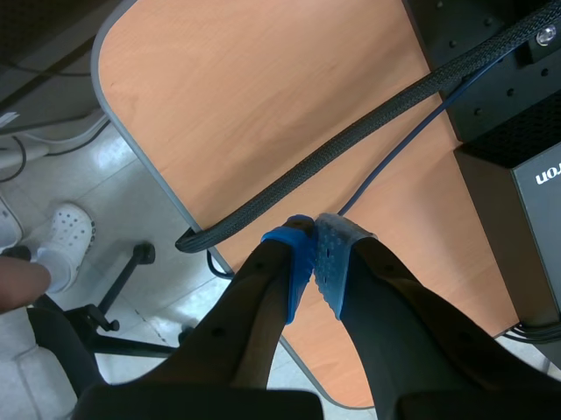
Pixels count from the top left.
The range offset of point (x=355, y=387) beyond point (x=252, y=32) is 13.4 cm.
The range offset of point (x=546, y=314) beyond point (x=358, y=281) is 20.7 cm.
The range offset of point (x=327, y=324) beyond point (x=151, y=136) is 7.7 cm.
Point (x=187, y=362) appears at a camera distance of 6.1 cm.
